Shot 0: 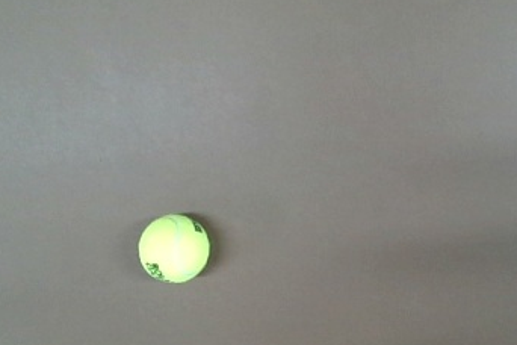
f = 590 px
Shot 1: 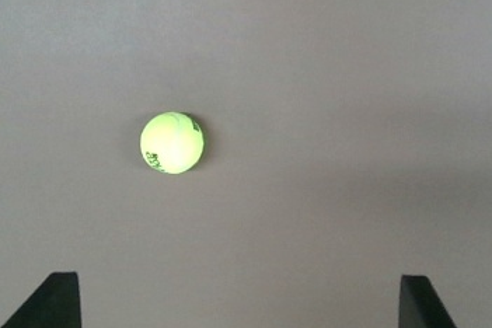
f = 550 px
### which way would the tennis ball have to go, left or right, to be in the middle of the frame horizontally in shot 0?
right

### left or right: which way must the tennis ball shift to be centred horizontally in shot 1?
right

